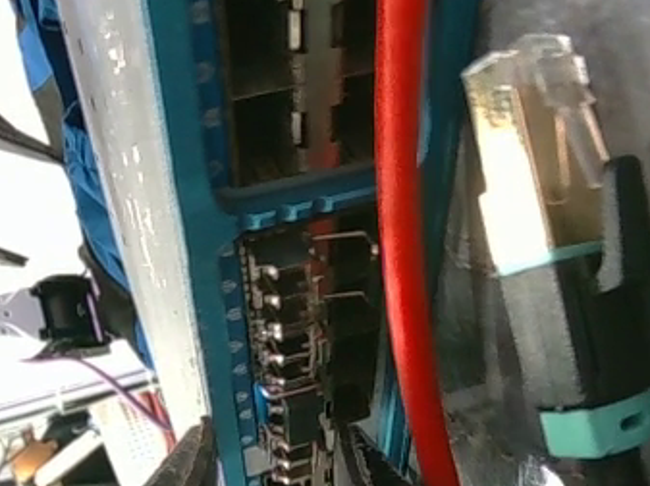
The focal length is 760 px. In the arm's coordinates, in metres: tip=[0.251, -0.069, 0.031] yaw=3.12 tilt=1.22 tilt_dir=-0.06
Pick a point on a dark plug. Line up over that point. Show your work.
Dark plug: pixel (348, 334)
Spot straight below the gripper: (279, 444)
Gap right in the image ≈ 0.000 m
Gap up in the image ≈ 0.027 m
Image right, in the arm's axes = (cos(yaw), sin(yaw)) = (cos(3.12), sin(3.12)) = (-1.000, 0.022)
Image up, in the arm's axes = (-sin(yaw), cos(yaw)) = (-0.022, -1.000)
Move = gap right × image right + gap up × image up = 0.000 × (-1.000, 0.022) + 0.027 × (-0.022, -1.000) = (-0.001, -0.027) m
Goal = tip + move = (0.251, -0.069) + (-0.001, -0.027) = (0.250, -0.096) m
Length of the move = √((-0.001)² + (-0.027)²) = 0.027 m
Lined up before the move (within 0.02 m)? 0.027 ≥ 0.02, so no
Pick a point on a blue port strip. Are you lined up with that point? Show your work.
Blue port strip: pixel (284, 319)
Spot straight below the gripper: (279, 444)
Gap right in the image ≈ 0.002 m
Gap up in the image ≈ 0.037 m
Image right, in the arm's axes = (cos(yaw), sin(yaw)) = (cos(3.12), sin(3.12)) = (-1.000, 0.022)
Image up, in the arm's axes = (-sin(yaw), cos(yaw)) = (-0.022, -1.000)
Move = gap right × image right + gap up × image up = 0.002 × (-1.000, 0.022) + 0.037 × (-0.022, -1.000) = (-0.003, -0.037) m
Goal = tip + move = (0.251, -0.069) + (-0.003, -0.037) = (0.248, -0.106) m
Length of the move = √((-0.003)² + (-0.037)²) = 0.037 m
Lined up (within 0.02 m)? 0.037 ≥ 0.02, so no
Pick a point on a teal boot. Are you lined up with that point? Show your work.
Teal boot: pixel (602, 427)
Spot straight below the gripper: (279, 444)
Gap right in the image ≈ 0.048 m
Gap up in the image ≈ 0.058 m
Image right, in the arm's axes = (cos(yaw), sin(yaw)) = (cos(3.12), sin(3.12)) = (-1.000, 0.022)
Image up, in the arm's axes = (-sin(yaw), cos(yaw)) = (-0.022, -1.000)
Move = gap right × image right + gap up × image up = 0.048 × (-1.000, 0.022) + 0.058 × (-0.022, -1.000) = (-0.049, -0.057) m
Goal = tip + move = (0.251, -0.069) + (-0.049, -0.057) = (0.202, -0.126) m
Length of the move = √((-0.049)² + (-0.057)²) = 0.075 m
Lined up (within 0.02 m)? 0.075 ≥ 0.02, so no
